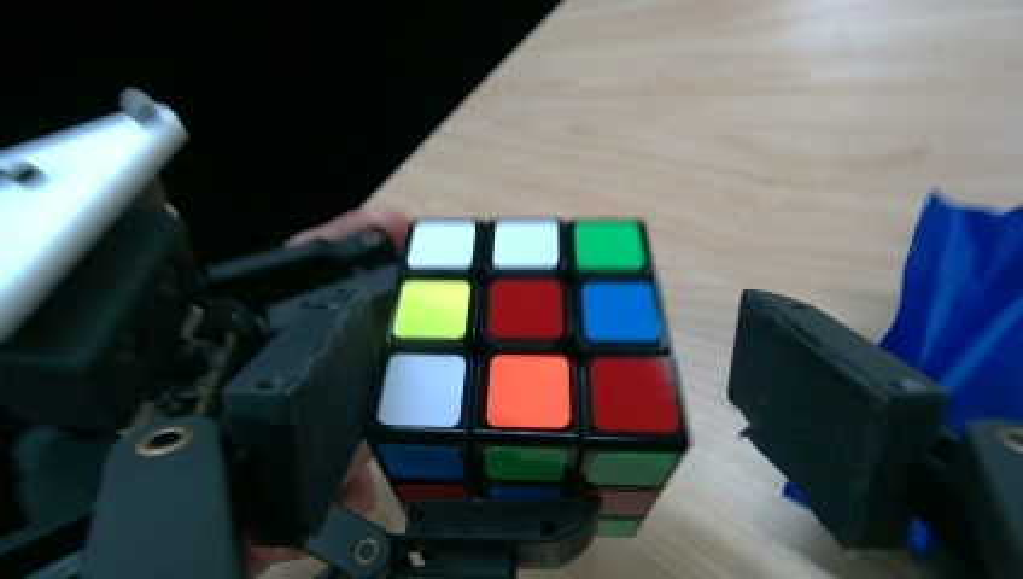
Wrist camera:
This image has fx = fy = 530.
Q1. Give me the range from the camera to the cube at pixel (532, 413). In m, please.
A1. 0.102 meters or so.

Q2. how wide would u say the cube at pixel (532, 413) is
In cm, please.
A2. 6.1 centimeters or so.

